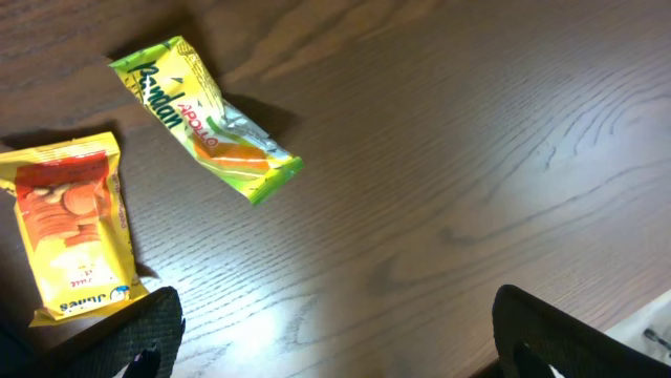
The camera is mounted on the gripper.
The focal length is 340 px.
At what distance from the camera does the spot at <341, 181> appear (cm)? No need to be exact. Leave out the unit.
27
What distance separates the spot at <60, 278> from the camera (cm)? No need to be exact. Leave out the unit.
20
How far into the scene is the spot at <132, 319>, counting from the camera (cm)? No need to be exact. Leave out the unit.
7
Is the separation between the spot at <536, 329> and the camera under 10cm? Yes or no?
yes
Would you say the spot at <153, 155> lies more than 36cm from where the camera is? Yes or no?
no
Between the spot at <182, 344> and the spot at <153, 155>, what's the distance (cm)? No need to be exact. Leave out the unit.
15
